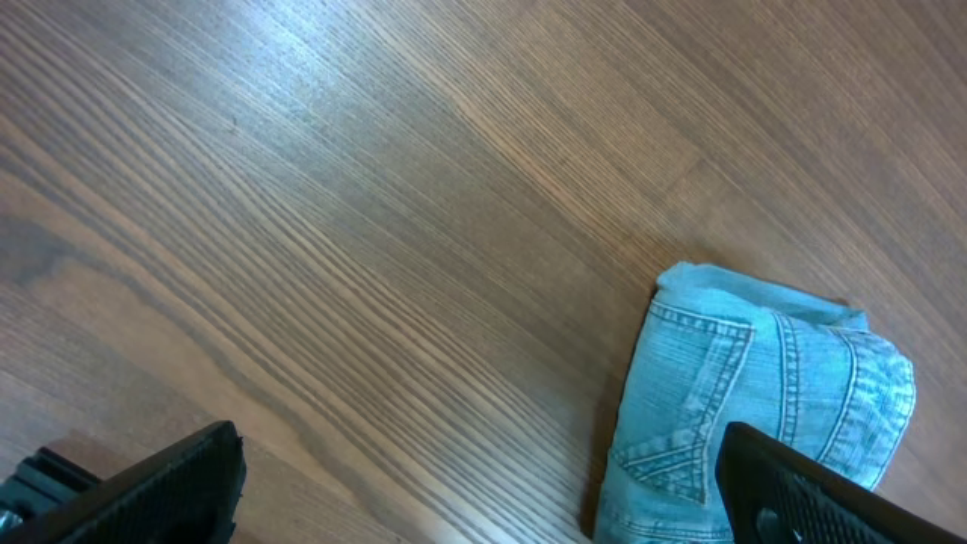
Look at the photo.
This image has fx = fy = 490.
Would the pocket be right of centre in a horizontally flipped copy of this image?
Options: no | yes
Answer: no
Which side of centre would the pocket appear on in a copy of this photo wrongly mirrored left-to-right once, left or right?
Options: left | right
Answer: left
